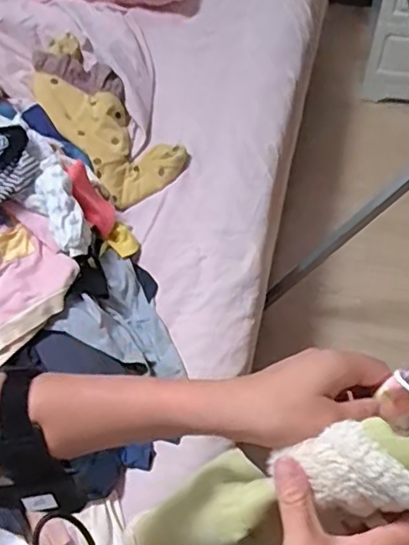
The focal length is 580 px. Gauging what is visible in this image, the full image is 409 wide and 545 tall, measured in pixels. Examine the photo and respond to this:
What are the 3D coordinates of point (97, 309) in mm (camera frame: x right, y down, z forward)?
(-186, 68, 1020)

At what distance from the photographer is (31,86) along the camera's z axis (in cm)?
133.1

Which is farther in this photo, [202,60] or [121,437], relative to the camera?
[202,60]

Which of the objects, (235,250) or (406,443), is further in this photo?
(235,250)

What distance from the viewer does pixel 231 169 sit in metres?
1.29

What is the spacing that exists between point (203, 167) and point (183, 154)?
4.8 centimetres

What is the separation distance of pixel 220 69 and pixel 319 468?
48.49 inches

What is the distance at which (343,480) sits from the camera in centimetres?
35.3

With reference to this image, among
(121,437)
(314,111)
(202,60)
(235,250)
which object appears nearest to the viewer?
(121,437)

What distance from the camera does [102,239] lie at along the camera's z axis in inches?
43.43

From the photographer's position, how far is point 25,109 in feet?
4.14

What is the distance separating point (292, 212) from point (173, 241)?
3.763ft

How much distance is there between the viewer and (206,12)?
1560 millimetres

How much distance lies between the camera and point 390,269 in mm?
1551

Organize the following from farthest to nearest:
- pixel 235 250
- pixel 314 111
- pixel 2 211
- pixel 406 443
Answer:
pixel 314 111
pixel 235 250
pixel 2 211
pixel 406 443

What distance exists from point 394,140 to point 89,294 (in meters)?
1.42

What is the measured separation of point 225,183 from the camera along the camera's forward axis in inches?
50.36

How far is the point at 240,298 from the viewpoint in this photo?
1152mm

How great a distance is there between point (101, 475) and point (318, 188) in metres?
1.56

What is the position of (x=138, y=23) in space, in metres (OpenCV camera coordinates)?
(-0.157, -0.578, 1.495)

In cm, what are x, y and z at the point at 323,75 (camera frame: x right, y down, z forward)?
(39.8, -64.2, 207.3)

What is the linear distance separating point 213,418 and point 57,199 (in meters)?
0.69
